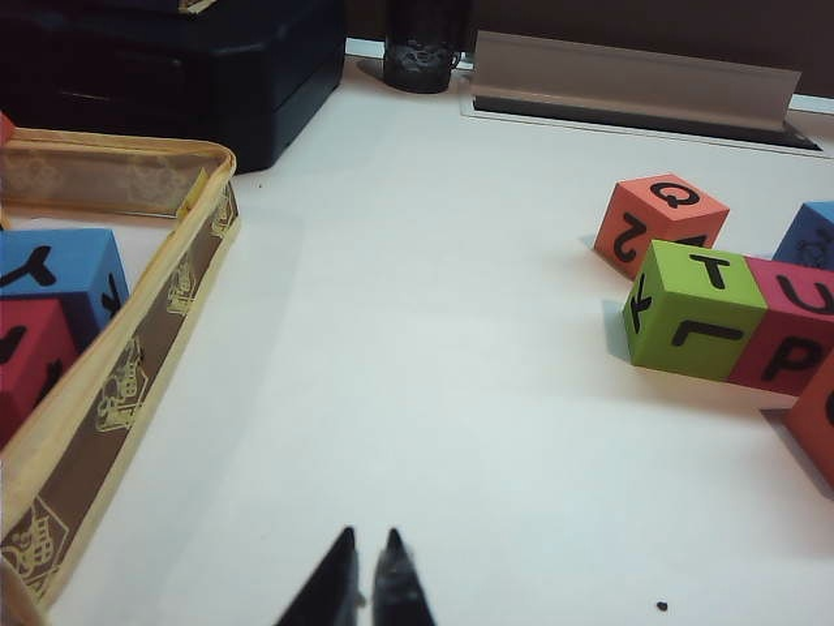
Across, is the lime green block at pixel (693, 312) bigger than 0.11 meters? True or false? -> false
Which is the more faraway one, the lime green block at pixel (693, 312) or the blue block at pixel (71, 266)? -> lime green block
